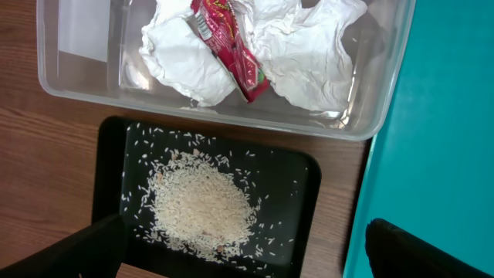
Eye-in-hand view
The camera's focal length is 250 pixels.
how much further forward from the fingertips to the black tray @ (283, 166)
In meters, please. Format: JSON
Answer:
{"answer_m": 0.187}
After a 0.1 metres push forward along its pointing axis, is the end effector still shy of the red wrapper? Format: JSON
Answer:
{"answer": true}
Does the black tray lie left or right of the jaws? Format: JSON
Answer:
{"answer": "right"}
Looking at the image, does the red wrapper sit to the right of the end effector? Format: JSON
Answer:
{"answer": false}
